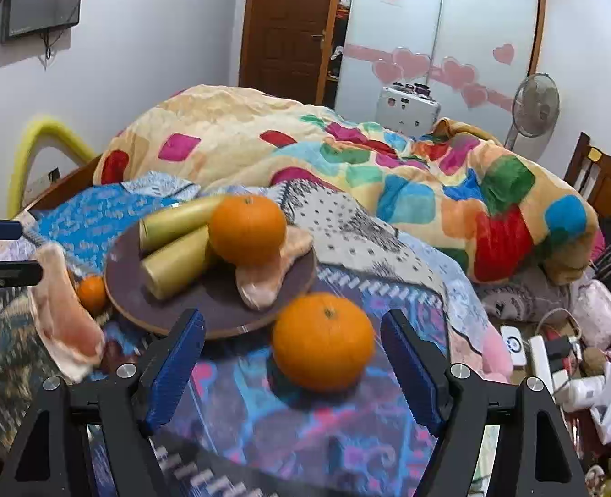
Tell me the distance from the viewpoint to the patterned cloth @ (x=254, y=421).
roughly 151 mm
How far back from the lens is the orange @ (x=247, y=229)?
roughly 202 mm
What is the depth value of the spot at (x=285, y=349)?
roughly 160 mm
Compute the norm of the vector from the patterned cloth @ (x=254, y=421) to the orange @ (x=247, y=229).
roughly 132 mm
